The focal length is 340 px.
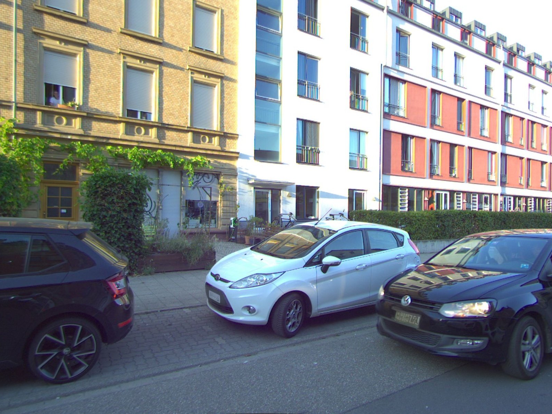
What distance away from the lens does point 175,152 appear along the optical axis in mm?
15102

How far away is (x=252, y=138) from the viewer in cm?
1719

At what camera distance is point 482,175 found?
29079mm

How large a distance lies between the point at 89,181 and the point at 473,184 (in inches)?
1153

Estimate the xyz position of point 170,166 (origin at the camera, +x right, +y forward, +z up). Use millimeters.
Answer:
(-4749, 15080, 1740)

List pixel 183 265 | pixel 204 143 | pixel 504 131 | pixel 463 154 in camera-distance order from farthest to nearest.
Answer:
1. pixel 504 131
2. pixel 463 154
3. pixel 204 143
4. pixel 183 265

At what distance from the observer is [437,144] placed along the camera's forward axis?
2578 centimetres

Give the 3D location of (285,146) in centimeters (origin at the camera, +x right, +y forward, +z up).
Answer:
(49, 1821, 313)

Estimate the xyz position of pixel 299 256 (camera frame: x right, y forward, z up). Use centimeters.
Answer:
(33, 471, -65)

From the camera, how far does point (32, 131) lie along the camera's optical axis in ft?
40.0

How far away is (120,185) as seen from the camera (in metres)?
7.52

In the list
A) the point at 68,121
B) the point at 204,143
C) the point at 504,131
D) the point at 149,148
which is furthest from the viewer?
the point at 504,131

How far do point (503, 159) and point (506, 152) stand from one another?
31.4 inches

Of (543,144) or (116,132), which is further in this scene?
(543,144)

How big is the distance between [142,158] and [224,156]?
3882mm

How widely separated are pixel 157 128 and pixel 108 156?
7.87 feet

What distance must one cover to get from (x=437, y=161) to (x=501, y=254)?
2284cm

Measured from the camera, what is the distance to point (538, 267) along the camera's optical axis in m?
3.97

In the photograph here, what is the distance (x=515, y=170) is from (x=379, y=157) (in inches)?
742

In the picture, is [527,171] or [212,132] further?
[527,171]

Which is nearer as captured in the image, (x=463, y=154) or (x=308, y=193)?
(x=308, y=193)

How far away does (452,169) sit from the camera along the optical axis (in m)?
27.0

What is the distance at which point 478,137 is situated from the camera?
94.1 ft
